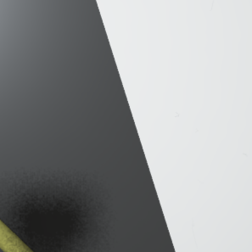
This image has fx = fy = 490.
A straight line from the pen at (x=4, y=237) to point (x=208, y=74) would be 142 mm long.
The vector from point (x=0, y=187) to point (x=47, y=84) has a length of 59 mm.
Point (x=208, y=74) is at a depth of 281 mm.
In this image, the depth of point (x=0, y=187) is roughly 249 mm.
